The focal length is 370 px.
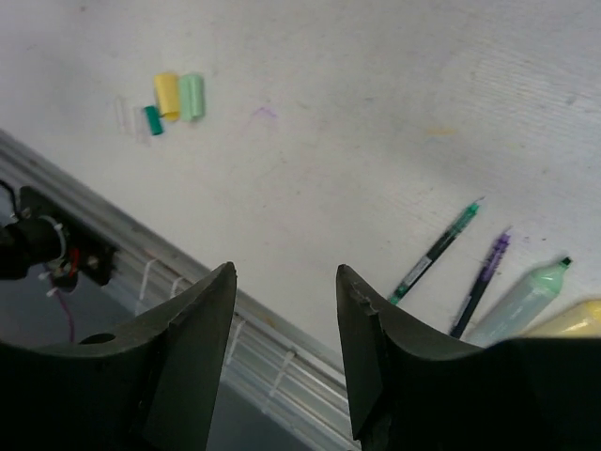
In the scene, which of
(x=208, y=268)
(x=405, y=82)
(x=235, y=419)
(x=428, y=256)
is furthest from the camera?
(x=235, y=419)

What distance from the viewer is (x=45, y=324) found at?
0.631 metres

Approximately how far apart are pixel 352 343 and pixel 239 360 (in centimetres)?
36.8

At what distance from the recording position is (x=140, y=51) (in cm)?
39.5

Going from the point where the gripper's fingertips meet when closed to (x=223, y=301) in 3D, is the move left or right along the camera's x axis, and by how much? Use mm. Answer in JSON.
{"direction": "left", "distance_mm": 21}

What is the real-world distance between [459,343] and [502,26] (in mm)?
264

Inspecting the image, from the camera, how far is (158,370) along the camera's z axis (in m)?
0.071

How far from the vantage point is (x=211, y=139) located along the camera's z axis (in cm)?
38.2

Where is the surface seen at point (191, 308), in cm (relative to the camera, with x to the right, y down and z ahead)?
(-2.9, 2.0, 9.7)

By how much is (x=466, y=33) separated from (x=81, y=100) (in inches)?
17.27

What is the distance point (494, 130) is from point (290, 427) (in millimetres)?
381

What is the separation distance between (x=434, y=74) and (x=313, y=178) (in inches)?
5.17

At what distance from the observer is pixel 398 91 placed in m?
0.292

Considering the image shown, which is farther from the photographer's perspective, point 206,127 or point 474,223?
point 206,127

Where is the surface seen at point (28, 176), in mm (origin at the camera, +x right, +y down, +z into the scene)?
(-412, -83, 551)

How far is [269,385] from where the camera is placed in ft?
1.415

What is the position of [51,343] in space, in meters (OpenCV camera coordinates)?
(-0.438, 0.197, 0.638)

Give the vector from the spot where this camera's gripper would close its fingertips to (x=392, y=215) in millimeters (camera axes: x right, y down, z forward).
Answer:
(86, -30, 168)

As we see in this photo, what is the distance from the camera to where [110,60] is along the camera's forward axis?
1.371ft

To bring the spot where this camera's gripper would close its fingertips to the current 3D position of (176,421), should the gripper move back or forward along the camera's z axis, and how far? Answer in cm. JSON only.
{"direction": "back", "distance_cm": 6.8}

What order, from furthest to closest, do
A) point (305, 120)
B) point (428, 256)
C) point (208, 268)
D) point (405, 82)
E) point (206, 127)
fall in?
point (208, 268) > point (206, 127) > point (305, 120) > point (428, 256) > point (405, 82)

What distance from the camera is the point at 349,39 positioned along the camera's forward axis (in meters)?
0.298

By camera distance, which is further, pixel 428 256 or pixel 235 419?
pixel 235 419

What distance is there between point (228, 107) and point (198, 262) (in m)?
0.180

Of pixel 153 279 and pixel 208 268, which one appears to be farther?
pixel 153 279

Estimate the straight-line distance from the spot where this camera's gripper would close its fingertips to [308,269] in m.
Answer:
0.220

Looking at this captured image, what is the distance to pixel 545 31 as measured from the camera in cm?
24.3
